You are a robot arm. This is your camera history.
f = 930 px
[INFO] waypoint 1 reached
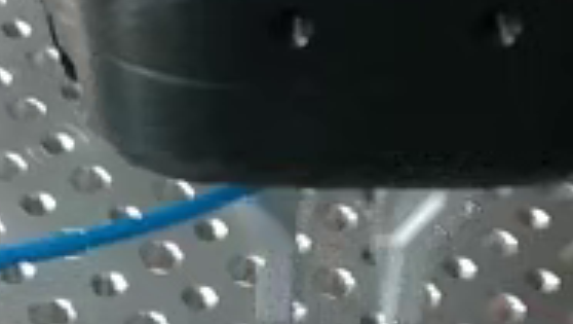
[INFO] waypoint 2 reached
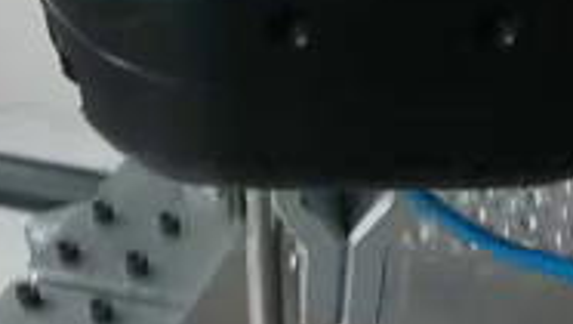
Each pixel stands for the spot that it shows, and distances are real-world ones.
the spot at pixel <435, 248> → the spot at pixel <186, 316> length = 105 mm.
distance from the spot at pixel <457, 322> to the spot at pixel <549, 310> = 34 mm.
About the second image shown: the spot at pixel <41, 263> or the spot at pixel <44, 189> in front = The spot at pixel <41, 263>.
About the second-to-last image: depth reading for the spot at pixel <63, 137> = 231 mm.
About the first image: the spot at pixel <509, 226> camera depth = 234 mm.
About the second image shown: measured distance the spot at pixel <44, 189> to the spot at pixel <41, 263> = 115 mm.
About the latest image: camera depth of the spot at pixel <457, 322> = 332 mm.
